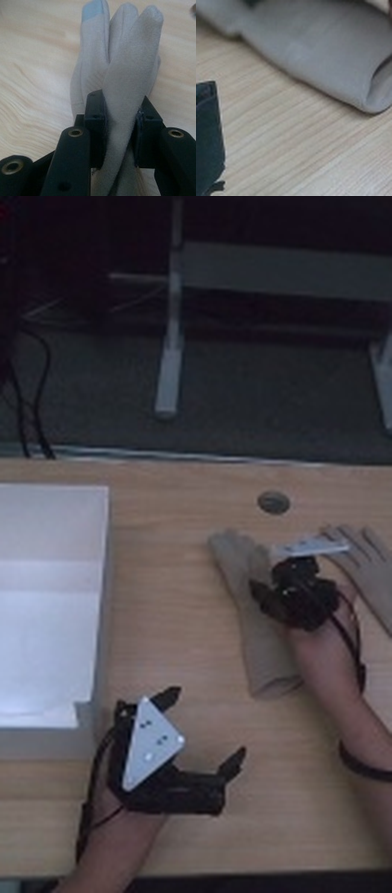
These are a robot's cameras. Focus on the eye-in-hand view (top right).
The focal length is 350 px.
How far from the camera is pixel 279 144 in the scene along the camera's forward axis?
0.616 feet

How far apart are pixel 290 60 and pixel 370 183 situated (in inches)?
4.25

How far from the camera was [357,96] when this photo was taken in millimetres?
204

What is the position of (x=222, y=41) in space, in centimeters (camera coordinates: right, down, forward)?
(-5.3, -4.4, 28.3)

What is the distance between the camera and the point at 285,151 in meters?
0.183

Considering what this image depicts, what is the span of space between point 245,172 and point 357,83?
0.083m

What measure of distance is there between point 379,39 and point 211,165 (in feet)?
0.543

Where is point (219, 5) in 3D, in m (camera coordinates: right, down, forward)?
(-0.055, -0.071, 0.282)

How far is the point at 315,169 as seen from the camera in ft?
0.566

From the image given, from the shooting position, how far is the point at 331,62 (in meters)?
0.228

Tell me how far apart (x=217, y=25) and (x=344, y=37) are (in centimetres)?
10.7

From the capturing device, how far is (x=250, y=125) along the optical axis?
0.660 ft

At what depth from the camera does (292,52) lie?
0.796 feet

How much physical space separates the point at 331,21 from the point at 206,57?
0.092 m

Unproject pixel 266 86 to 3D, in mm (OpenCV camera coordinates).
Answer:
(-16, -7, 231)

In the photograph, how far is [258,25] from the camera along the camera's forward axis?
268 mm

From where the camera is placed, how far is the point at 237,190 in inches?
6.52
